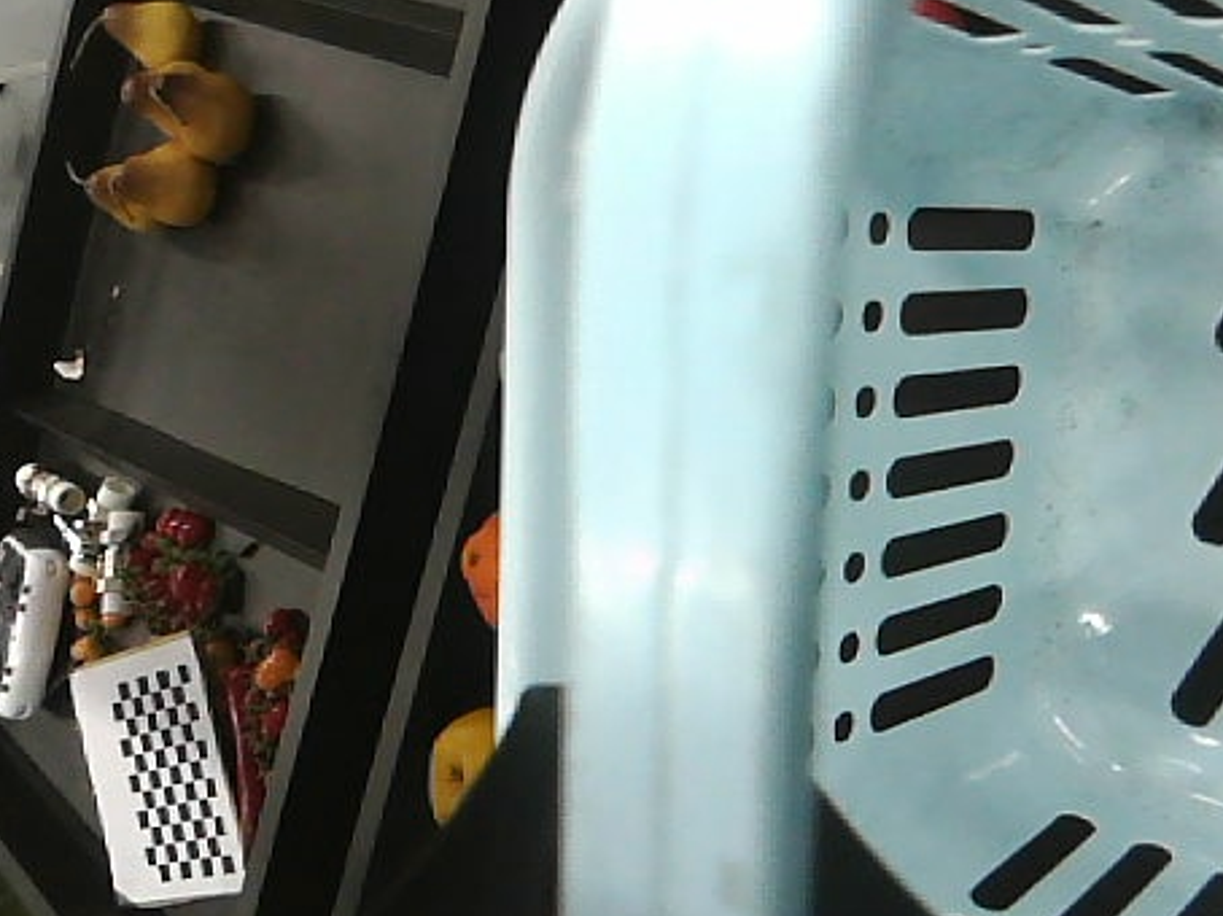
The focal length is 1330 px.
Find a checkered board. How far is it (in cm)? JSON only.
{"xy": [165, 774], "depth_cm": 110.5}
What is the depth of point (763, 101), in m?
0.075
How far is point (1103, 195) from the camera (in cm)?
28.1
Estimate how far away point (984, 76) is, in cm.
24.1
